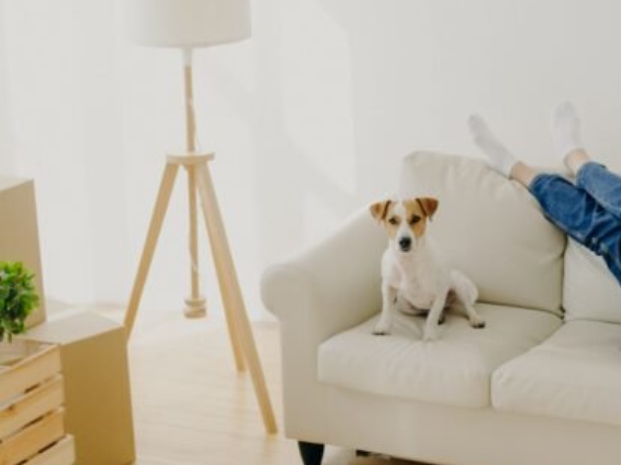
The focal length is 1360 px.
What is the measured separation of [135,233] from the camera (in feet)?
16.4

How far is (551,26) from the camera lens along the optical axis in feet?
13.7

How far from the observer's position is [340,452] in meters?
3.87

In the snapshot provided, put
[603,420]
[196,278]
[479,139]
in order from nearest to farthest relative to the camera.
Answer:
1. [603,420]
2. [479,139]
3. [196,278]

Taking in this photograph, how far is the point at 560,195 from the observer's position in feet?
12.3

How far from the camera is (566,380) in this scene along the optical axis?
10.8ft

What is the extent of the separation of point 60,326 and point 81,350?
14 cm

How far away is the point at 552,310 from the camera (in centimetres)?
385

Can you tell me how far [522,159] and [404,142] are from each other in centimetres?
41

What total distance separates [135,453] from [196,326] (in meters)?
1.04

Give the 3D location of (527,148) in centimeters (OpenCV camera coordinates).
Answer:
(69, -27, 430)

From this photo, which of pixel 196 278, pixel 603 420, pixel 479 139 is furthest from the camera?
pixel 196 278

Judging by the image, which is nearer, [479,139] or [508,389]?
[508,389]

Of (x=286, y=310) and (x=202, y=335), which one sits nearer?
(x=286, y=310)

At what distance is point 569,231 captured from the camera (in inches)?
146

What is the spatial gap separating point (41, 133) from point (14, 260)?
148 cm

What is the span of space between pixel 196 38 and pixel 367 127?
84cm

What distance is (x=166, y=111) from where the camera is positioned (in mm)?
4861

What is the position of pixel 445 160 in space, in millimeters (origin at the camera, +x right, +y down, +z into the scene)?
(399, -213, 4011)

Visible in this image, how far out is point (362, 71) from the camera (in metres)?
4.51

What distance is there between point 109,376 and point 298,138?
1276mm

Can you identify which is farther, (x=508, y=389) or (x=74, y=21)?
(x=74, y=21)

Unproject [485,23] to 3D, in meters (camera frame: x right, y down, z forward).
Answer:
(0.56, -0.67, 4.29)
